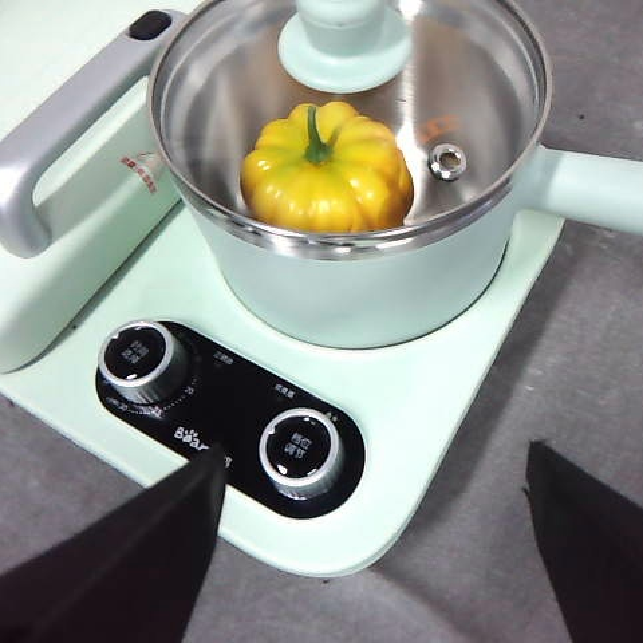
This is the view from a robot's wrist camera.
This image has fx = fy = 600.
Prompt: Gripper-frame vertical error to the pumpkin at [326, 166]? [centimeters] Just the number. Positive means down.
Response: -3.8

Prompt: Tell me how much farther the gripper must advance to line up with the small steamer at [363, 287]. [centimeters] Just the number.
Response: 11.6

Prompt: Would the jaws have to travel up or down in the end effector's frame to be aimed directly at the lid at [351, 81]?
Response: up

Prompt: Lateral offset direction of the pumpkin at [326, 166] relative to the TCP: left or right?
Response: left

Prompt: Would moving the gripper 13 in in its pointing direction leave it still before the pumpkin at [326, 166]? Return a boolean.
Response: false

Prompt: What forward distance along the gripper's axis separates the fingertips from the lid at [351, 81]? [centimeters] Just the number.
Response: 12.6

